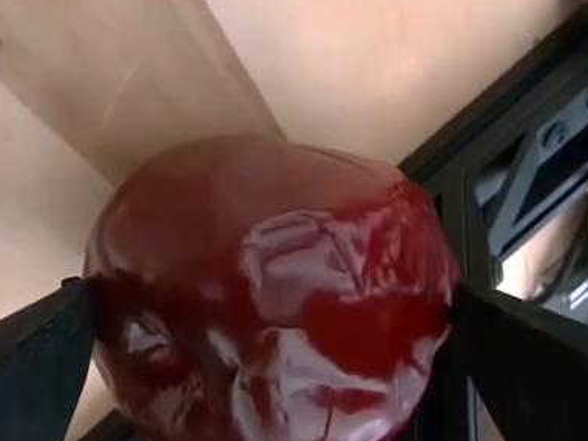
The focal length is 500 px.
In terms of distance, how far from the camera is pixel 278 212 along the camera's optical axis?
8.9 centimetres

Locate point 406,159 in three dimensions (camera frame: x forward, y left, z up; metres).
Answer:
(0.180, -0.039, 0.021)

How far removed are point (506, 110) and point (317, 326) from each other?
4.83 inches

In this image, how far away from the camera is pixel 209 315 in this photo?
0.086 metres

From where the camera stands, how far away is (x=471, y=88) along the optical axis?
0.180 metres

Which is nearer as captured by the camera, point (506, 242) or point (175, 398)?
point (175, 398)

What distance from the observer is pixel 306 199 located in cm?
9.2

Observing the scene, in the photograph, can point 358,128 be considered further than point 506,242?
No

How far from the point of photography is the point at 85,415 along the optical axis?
6.37 inches

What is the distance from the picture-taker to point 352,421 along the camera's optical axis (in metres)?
0.094

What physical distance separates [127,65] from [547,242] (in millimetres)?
243

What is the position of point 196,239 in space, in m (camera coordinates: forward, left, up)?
(0.089, 0.018, -0.003)

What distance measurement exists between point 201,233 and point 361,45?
0.083 meters

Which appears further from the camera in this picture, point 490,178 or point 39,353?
point 490,178

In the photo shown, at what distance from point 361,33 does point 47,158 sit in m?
0.090

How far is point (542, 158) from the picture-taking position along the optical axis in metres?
0.178

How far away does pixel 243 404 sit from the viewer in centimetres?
8.8
